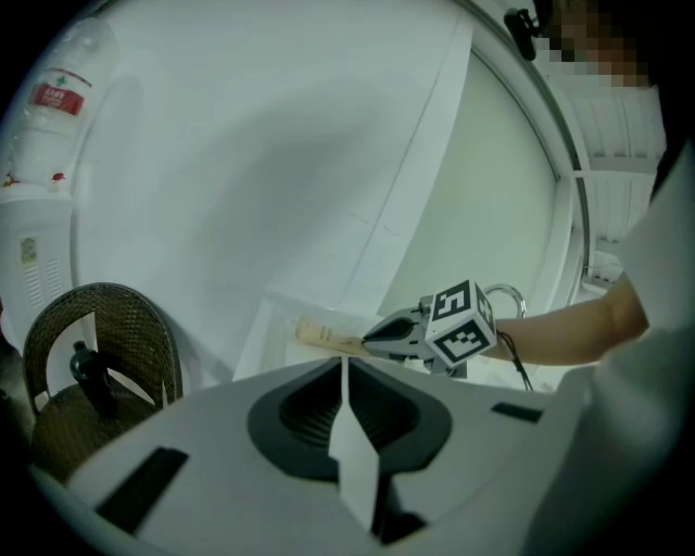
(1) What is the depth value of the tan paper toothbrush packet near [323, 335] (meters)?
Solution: 0.268 meters.
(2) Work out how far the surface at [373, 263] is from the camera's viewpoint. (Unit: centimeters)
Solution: 35.0 centimeters.
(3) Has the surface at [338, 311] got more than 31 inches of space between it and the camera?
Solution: No.
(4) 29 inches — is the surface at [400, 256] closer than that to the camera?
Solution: Yes.
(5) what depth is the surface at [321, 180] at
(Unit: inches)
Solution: 11.1 inches.
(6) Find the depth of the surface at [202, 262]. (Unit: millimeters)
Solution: 269 millimeters.
